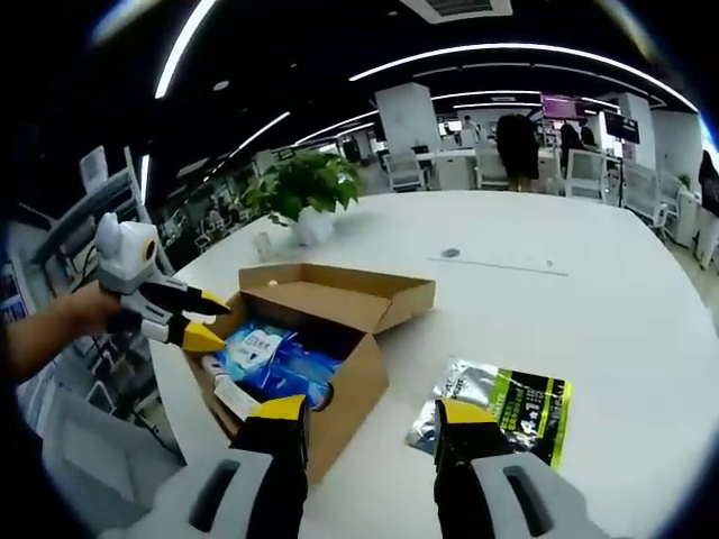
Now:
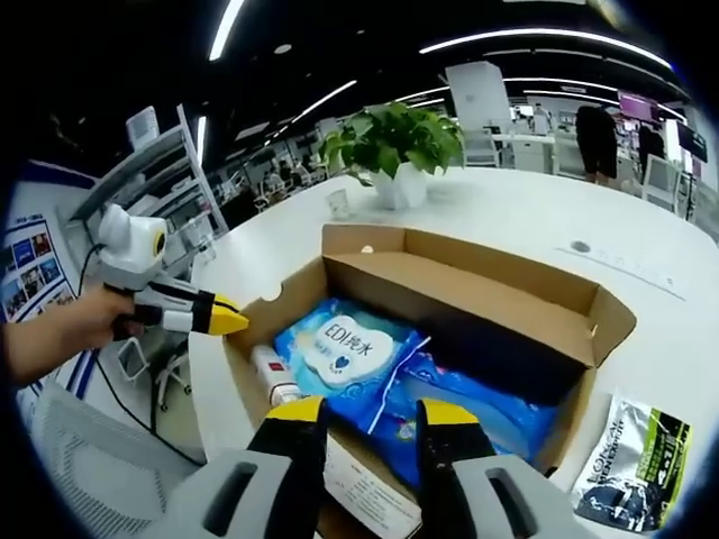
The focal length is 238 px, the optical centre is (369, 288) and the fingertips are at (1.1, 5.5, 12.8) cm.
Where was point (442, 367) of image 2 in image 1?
[308, 351]
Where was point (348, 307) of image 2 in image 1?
[261, 323]
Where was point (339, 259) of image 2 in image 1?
[251, 292]
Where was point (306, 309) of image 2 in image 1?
[233, 328]
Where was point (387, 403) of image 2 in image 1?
[271, 371]
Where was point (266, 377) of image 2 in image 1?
[210, 372]
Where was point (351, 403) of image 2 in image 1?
[254, 376]
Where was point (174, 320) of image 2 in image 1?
[151, 330]
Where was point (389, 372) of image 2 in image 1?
[272, 355]
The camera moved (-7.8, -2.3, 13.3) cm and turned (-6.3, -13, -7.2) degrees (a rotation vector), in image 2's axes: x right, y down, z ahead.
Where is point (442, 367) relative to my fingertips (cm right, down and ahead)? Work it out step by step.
Same point in image 1: (308, 351)
Lens distortion: too large to triangulate
Depth by eye: about 17.3 cm
Right of the camera: about 5.6 cm
Down from the camera: about 6.2 cm
From the fingertips = (right, down, depth) - fingertips = (5.6, 6.2, 17.3) - (1.1, 5.5, 12.8) = (4.5, 0.7, 4.5) cm
Would the fingertips close on that exact spot? no
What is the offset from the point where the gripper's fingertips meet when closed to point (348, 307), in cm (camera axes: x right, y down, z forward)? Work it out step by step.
Same point in image 1: (261, 323)
Lens distortion: too large to triangulate
Depth by eye: about 28.0 cm
Right of the camera = (x - centre x) * depth / focal length = (348 - 369) * 28.0 / 238 = -2.5 cm
Down from the camera = (y - centre y) * depth / focal length = (307 - 288) * 28.0 / 238 = 2.2 cm
From the fingertips = (right, down, depth) - fingertips = (-2.5, 2.2, 28.0) - (1.1, 5.5, 12.8) = (-3.6, -3.3, 15.2) cm
Would the fingertips close on that exact spot? no
